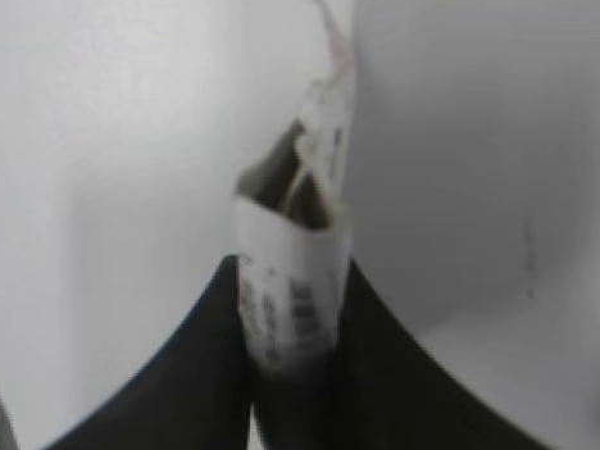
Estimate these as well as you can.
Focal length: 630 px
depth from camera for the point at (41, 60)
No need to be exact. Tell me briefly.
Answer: Approximately 0.12 m.
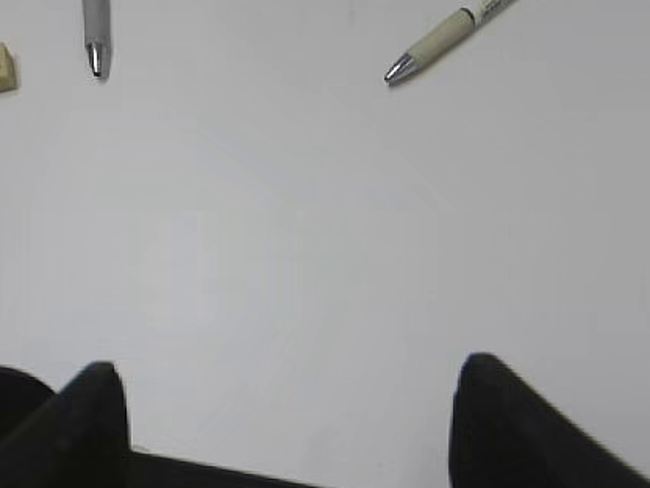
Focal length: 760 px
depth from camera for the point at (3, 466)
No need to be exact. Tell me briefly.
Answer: Approximately 0.09 m.
